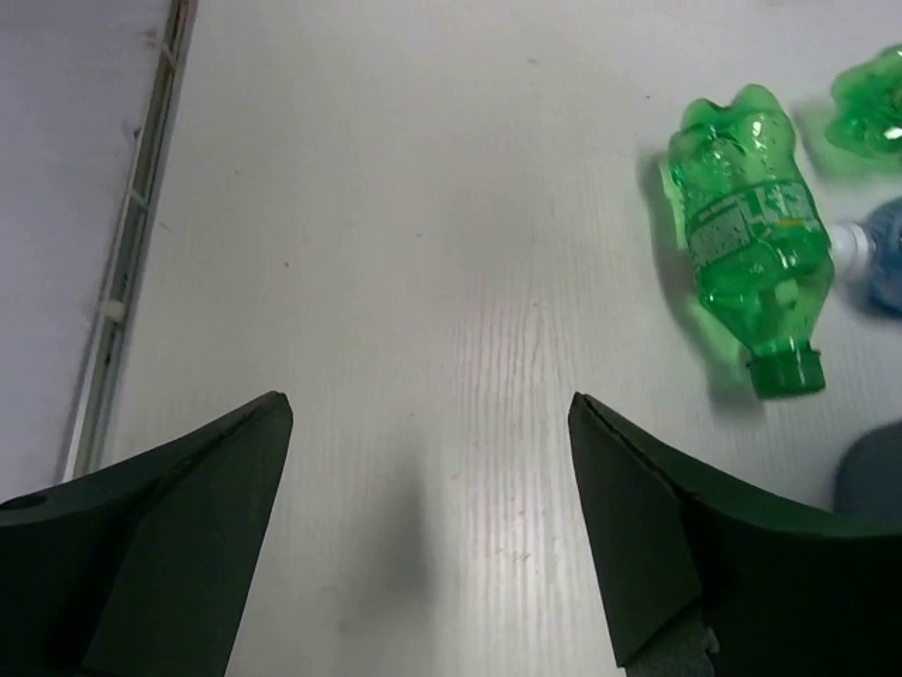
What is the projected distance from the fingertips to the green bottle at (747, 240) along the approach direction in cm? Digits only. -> 11.9
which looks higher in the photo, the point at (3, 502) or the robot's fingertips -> the robot's fingertips
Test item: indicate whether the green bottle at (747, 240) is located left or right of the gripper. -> right
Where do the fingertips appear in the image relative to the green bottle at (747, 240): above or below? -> below
